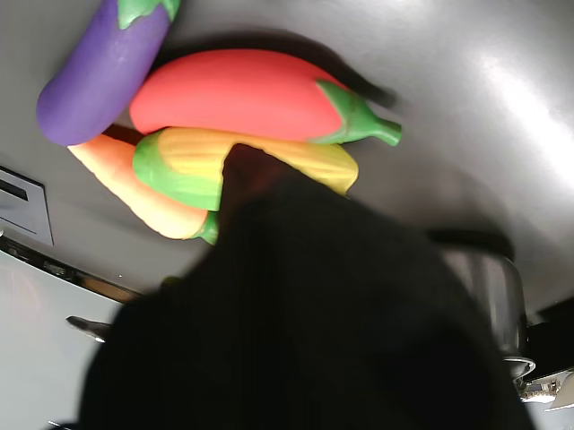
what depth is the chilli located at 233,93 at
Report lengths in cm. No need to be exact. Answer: 16 cm
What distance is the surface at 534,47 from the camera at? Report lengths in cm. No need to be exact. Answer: 13 cm
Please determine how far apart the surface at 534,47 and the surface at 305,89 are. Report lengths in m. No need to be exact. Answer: 0.11 m
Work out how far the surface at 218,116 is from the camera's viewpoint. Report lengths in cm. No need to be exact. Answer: 17 cm
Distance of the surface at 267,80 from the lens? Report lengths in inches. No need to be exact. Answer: 6 in
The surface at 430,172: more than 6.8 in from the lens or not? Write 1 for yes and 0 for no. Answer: 1
